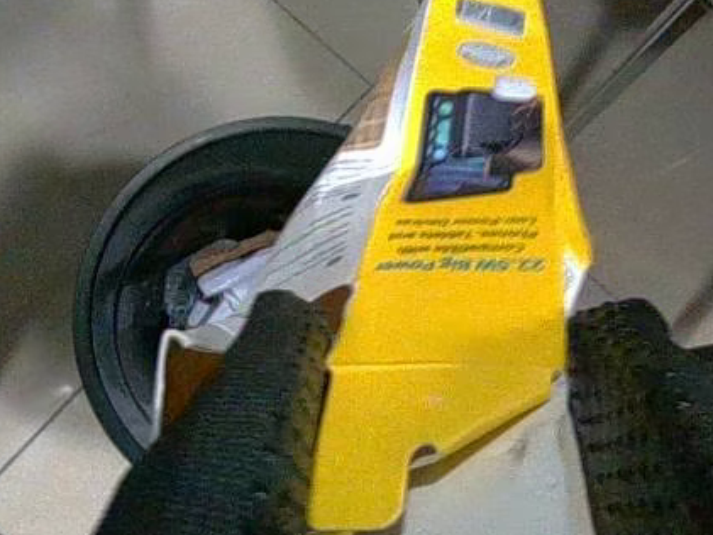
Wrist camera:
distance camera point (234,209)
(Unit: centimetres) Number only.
52.2
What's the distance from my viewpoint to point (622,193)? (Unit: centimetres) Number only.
70.7
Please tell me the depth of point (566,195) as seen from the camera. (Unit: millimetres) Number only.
128
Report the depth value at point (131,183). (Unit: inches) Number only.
16.1
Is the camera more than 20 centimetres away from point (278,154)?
Yep.
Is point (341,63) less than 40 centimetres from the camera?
Nope.
